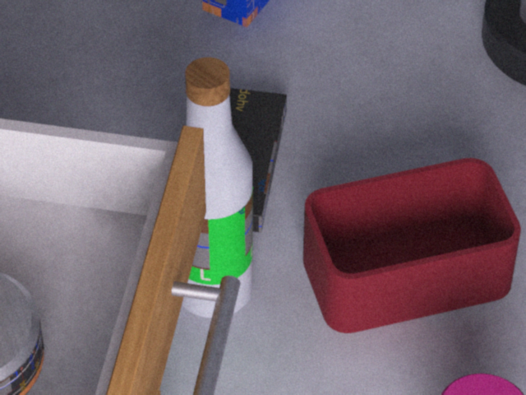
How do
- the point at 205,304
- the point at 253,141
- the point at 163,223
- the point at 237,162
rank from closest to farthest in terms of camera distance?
the point at 163,223
the point at 237,162
the point at 205,304
the point at 253,141

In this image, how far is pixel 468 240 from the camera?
1405mm

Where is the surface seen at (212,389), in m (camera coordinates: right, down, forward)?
(-0.026, 0.099, 0.931)

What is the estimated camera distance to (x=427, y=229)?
4.635ft

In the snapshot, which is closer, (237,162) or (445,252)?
(237,162)

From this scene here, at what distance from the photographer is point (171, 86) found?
1.519 meters

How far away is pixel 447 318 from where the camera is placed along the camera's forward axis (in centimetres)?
135.9

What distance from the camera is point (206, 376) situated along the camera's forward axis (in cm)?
93.3

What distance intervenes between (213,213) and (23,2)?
0.409 meters

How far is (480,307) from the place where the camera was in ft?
4.481

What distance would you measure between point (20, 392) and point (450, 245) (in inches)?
20.57

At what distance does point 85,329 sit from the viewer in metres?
1.004

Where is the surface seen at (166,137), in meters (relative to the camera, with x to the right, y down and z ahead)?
(-0.080, -0.050, 1.481)

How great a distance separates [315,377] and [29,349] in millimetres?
406

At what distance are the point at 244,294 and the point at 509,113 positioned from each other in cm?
29.8

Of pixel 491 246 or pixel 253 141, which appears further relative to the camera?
pixel 253 141

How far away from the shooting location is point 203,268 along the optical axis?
1315 mm
